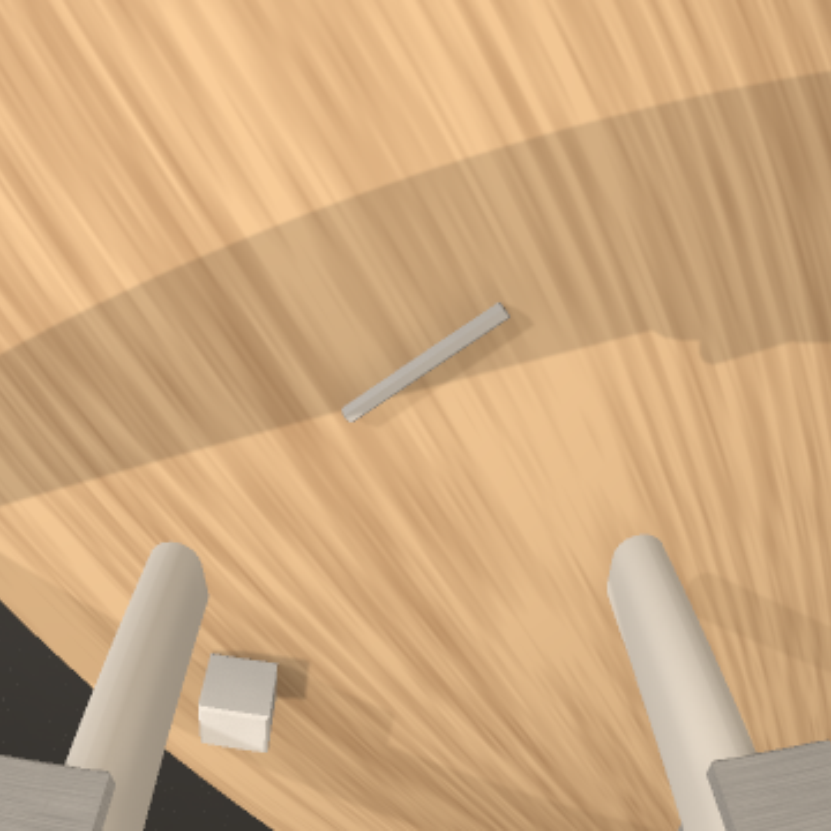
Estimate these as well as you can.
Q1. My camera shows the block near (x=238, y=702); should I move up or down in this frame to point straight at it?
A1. Down in the wrist-cam view.

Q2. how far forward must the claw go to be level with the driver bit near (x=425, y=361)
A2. Around 89 millimeters to go.

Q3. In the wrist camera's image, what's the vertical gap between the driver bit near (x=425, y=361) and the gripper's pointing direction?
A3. 12 millimeters up.

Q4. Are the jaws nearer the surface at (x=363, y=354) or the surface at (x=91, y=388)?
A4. It's the surface at (x=363, y=354).

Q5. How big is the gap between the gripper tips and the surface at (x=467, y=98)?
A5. approx 132 millimeters

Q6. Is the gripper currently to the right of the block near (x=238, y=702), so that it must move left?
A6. yes

